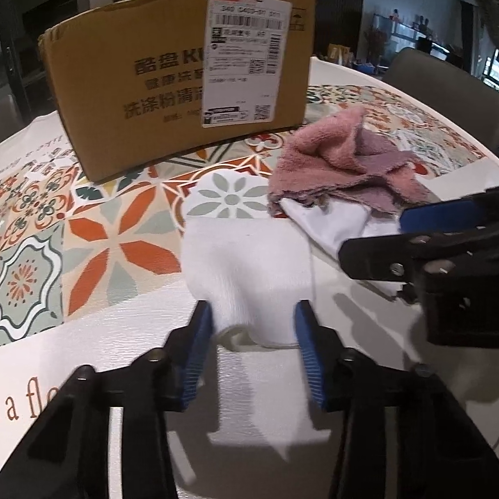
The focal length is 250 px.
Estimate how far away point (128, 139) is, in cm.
17.8
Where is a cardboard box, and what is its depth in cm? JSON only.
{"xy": [124, 66], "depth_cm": 13.2}
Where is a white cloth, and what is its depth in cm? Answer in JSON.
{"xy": [247, 266], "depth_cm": 14.0}
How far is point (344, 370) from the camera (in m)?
0.07
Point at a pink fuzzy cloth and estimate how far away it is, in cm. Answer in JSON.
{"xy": [329, 157], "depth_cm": 18.1}
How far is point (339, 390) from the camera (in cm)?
6.3
